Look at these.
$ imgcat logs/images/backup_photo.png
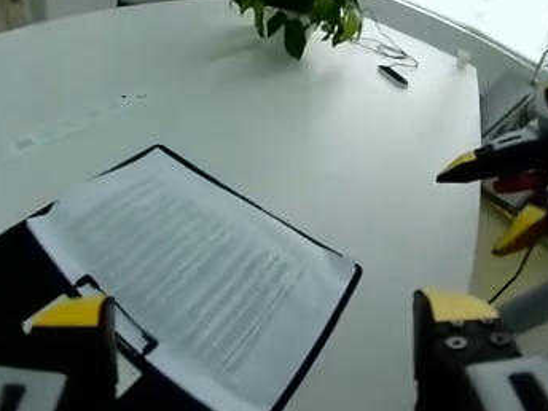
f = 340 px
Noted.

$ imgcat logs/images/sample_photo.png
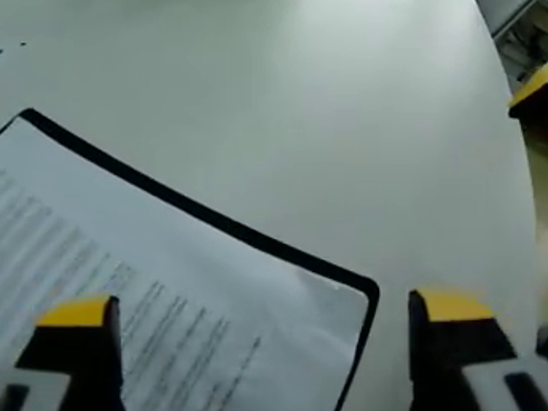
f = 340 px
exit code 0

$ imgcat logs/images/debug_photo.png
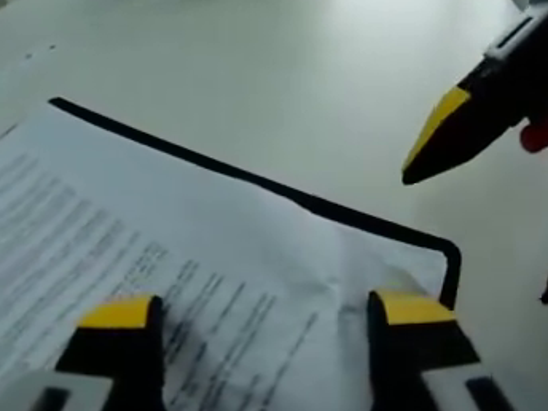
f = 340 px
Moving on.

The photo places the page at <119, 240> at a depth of 14.6 centimeters.
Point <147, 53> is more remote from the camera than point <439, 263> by 14.8 centimeters.
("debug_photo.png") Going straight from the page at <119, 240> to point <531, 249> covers 21.6 centimeters.
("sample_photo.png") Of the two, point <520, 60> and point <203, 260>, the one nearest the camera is point <203, 260>.
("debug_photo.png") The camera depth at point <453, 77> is 26.5 centimeters.
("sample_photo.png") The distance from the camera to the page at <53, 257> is 16.6 centimeters.
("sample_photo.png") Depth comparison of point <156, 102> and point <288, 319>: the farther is point <156, 102>.
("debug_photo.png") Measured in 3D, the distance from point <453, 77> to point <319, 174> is 19.0 centimeters.
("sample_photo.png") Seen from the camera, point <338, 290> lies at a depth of 18.6 centimeters.
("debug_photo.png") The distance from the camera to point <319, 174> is 18.6 centimeters.
